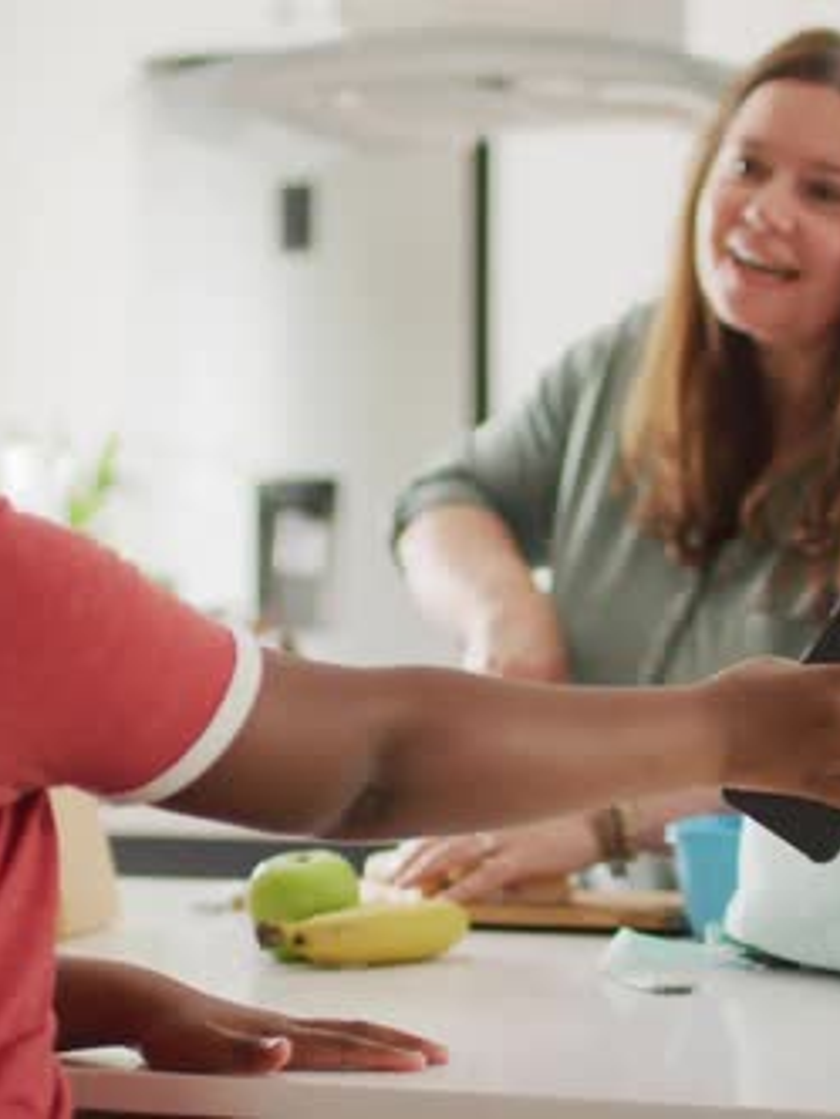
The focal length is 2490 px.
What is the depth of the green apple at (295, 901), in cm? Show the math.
Edge pixels: (244, 900), (360, 900)
Real span ≈ 7.2 cm
Apparent span = 360 - 244 = 116 px
Depth = focal length * real span / apparent span = 2490 * 7.2 / 116 = 154.6 cm
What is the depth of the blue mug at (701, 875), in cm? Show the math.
Edge pixels: (686, 818), (710, 934)
Real span ≈ 7.7 cm
Apparent span = sqrt((710 - 686)^2 + (934 - 818)^2) = 118 px
Depth = focal length * real span / apparent span = 2490 * 7.7 / 118 = 162.5 cm
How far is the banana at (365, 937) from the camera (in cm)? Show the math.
Edge pixels: (283, 941), (469, 925)
Real span ≈ 11.4 cm
Apparent span = sqrt((469 - 283)^2 + (941 - 925)^2) = 187 px
Depth = focal length * real span / apparent span = 2490 * 11.4 / 187 = 151.8 cm
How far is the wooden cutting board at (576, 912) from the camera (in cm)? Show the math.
Edge pixels: (467, 912), (683, 912)
Real span ≈ 14.7 cm
Apparent span = 683 - 467 = 216 px
Depth = focal length * real span / apparent span = 2490 * 14.7 / 216 = 169.5 cm
